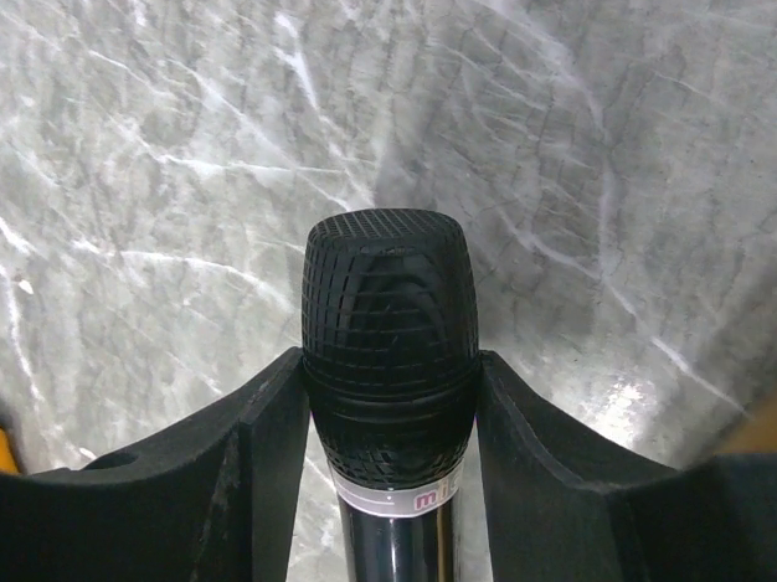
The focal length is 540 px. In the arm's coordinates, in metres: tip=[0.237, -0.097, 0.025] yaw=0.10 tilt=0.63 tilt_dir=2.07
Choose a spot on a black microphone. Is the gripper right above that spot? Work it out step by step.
Black microphone: pixel (390, 319)
Where the gripper would land: (393, 359)
Offset right in the picture ≈ 0.009 m
Offset up in the picture ≈ 0.023 m
Picture right, in the arm's axes = (cos(yaw), sin(yaw)) = (cos(0.10), sin(0.10)) = (0.995, 0.100)
Picture up, in the arm's axes = (-sin(yaw), cos(yaw)) = (-0.100, 0.995)
Move = offset right × picture right + offset up × picture up = 0.009 × (0.995, 0.100) + 0.023 × (-0.100, 0.995) = (0.007, 0.024) m
Target = tip + move = (0.237, -0.097) + (0.007, 0.024) = (0.244, -0.073) m
Distance to move = √(0.007² + 0.024²) = 0.025 m
Lined up (within 0.02 m)? 0.025 ≥ 0.02, so no
